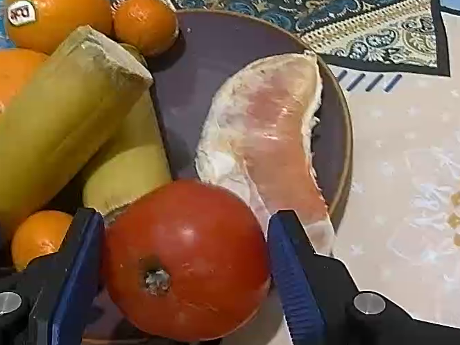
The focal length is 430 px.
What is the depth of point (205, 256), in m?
0.10
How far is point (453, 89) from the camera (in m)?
0.18
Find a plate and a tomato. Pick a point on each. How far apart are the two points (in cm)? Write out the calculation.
Plate: pixel (214, 44), depth ≈ 23.1 cm
Tomato: pixel (184, 264), depth ≈ 10.5 cm
Offset across the image ≈ 7.9 cm
Depth offset = 23.1 − 10.5 = 12.6 cm
Total distance = √(offset across the image² + depth offset²) = √(7.9² + 12.6²) = 14.9 cm
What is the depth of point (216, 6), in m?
0.28
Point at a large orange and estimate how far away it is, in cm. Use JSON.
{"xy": [48, 3], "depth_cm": 20.6}
